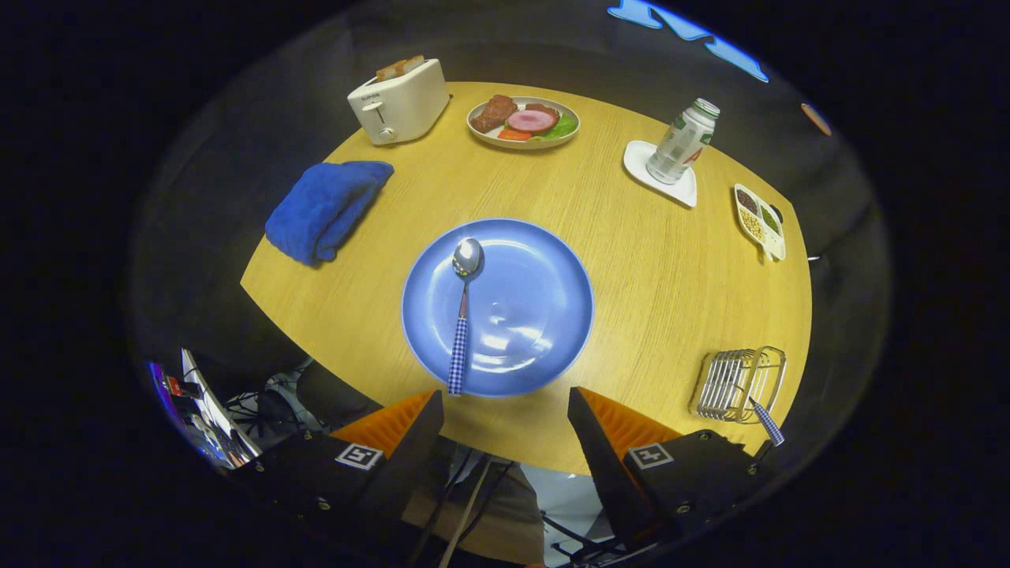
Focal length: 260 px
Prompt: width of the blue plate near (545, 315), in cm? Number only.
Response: 21.1

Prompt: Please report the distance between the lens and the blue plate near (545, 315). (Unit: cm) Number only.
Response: 28.4

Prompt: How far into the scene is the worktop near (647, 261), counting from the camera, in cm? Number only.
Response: 30.5

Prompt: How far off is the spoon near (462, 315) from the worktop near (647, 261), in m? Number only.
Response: 0.246

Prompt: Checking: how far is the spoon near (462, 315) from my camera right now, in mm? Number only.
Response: 279

